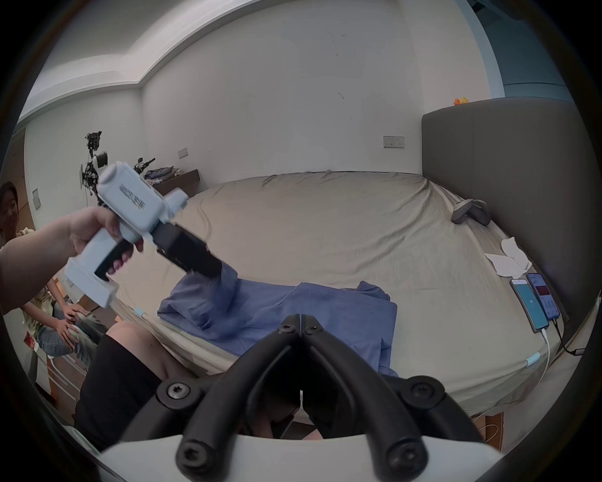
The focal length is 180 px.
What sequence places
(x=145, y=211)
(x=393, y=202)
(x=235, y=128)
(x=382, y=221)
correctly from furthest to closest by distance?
(x=235, y=128)
(x=393, y=202)
(x=382, y=221)
(x=145, y=211)

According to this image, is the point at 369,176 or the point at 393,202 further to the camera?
the point at 369,176

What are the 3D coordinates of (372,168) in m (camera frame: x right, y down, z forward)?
(0.591, -0.596, 1.317)

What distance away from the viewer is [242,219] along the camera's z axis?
2.351 ft

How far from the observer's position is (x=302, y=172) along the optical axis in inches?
58.51

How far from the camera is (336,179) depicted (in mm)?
1152

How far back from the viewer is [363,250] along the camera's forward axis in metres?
0.43

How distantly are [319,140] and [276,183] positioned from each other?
52.6 cm

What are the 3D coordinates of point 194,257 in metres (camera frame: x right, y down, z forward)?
(-0.150, 0.022, 0.222)

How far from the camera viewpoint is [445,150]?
0.73 meters

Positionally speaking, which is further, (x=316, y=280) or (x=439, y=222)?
(x=439, y=222)

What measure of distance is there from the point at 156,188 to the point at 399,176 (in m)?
2.08

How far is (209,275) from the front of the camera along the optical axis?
24.7cm

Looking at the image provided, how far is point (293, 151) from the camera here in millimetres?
1406

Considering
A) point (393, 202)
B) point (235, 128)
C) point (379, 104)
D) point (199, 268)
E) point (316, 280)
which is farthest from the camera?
point (235, 128)

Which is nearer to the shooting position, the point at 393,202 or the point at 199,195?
the point at 393,202

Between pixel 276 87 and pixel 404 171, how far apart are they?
128.3cm

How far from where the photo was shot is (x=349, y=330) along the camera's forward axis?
0.22 metres

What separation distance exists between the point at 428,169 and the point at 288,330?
4.740ft

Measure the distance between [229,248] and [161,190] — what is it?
56.94 inches

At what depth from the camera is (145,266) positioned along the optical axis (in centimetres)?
49.1

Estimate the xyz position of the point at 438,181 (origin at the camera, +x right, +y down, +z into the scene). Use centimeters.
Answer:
(88.9, -38.5, 88.3)

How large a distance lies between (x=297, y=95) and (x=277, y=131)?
1.172 feet
